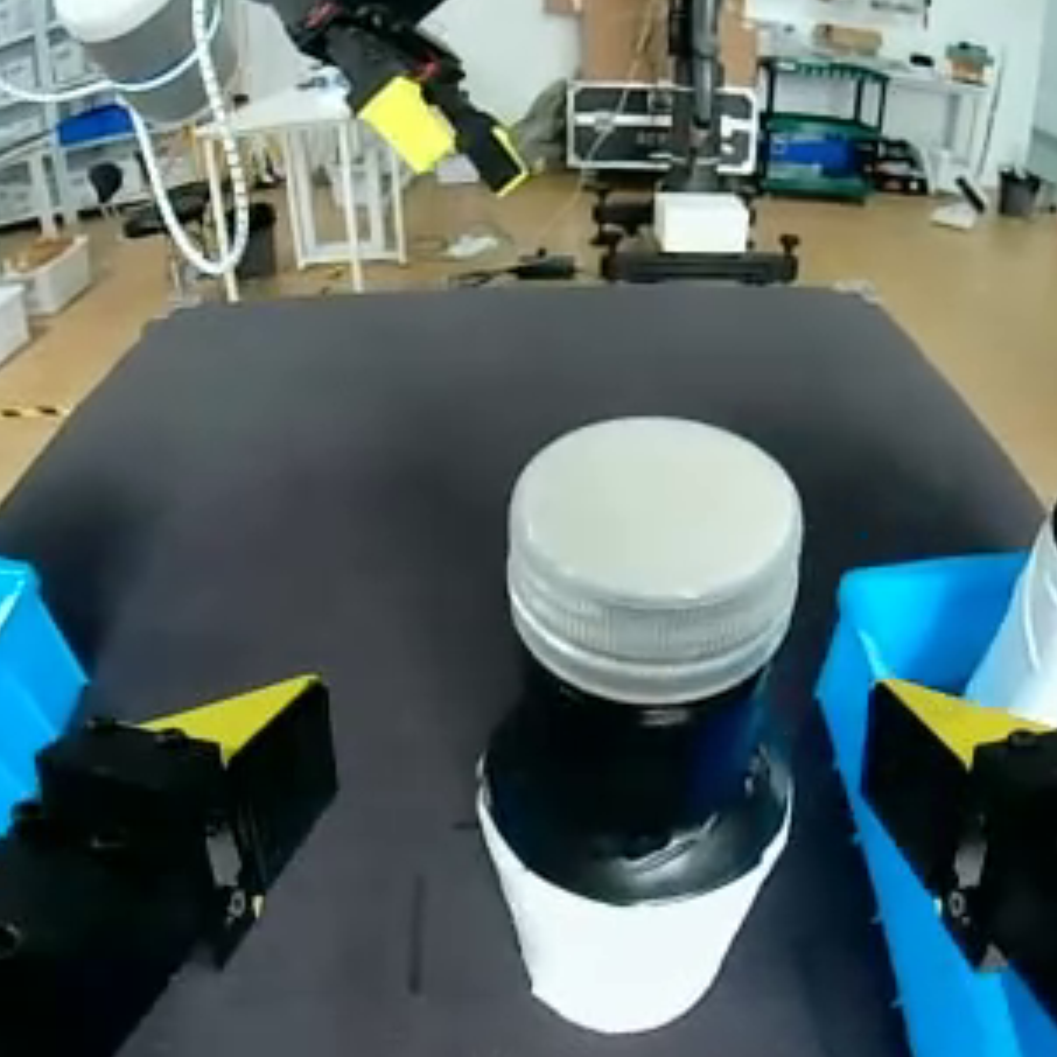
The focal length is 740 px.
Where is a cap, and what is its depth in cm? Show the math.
Location: (652, 526)
Endpoints: (509, 560), (796, 560)
Size in pixels = 796 − 509 = 287 px
Real size ≈ 3.7 cm
Distance from the camera = focal length × real size / size in pixels = 740 × 3.7 / 287 = 9.5 cm
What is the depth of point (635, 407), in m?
0.49
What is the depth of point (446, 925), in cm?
20.8
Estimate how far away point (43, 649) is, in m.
0.23
